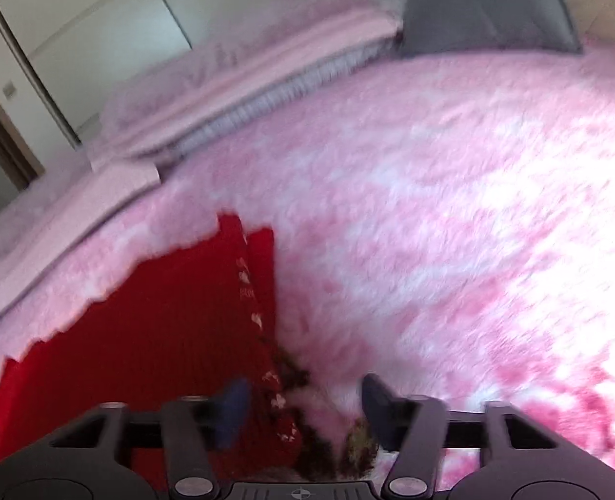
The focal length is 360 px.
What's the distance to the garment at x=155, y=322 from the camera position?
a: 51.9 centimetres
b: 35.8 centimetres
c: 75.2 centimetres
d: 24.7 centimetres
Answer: d: 24.7 centimetres
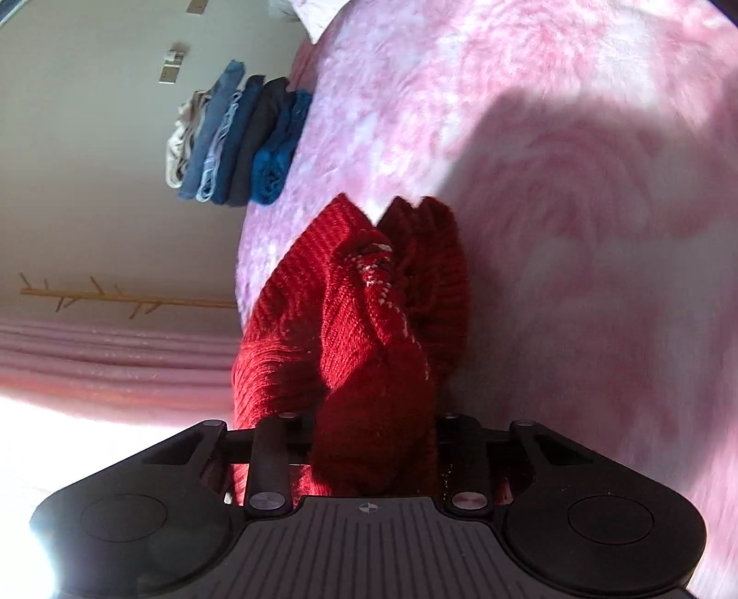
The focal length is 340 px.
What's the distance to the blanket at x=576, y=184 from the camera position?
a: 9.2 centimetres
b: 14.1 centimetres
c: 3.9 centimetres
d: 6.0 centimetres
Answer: b: 14.1 centimetres
